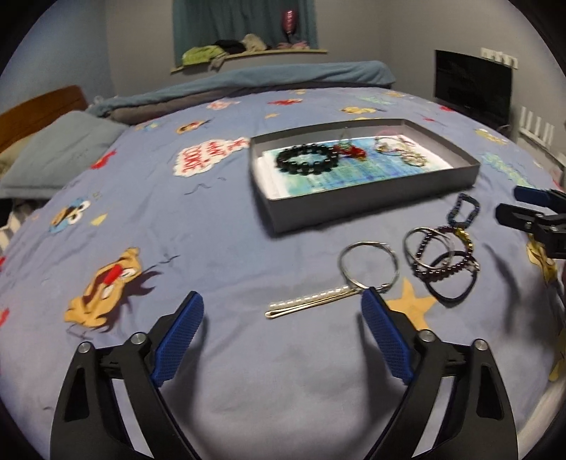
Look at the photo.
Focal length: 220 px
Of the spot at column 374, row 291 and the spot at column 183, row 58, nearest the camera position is the spot at column 374, row 291.
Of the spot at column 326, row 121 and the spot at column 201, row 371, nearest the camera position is the spot at column 201, row 371.
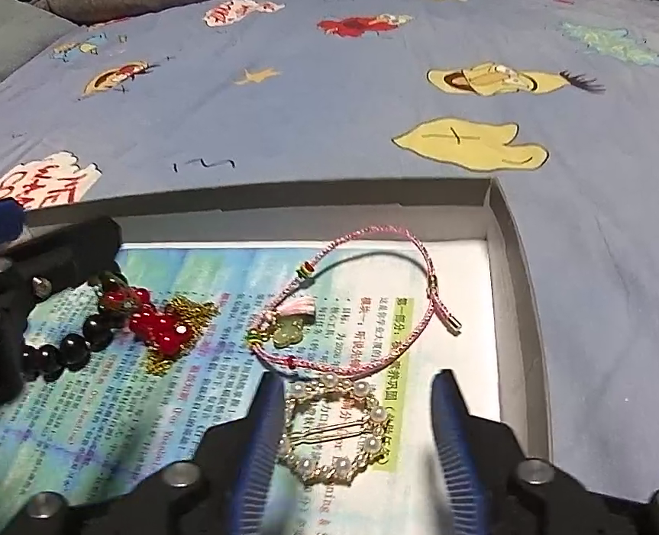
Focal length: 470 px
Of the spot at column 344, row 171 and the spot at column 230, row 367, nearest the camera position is the spot at column 230, row 367.
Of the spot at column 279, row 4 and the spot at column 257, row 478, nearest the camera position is the spot at column 257, row 478.
